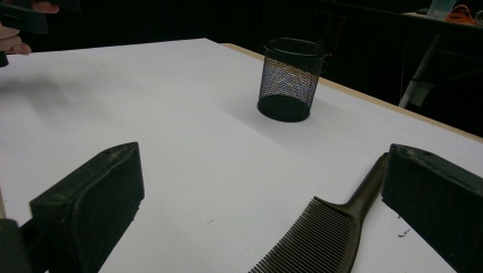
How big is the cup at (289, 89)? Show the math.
True size ≈ 12.5 cm
Endpoints: (285, 120), (297, 38)
Size in the image = √((297 − 285)² + (120 − 38)²) = 83 px
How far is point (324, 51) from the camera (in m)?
0.334
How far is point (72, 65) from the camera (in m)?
0.459
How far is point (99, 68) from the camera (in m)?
0.459
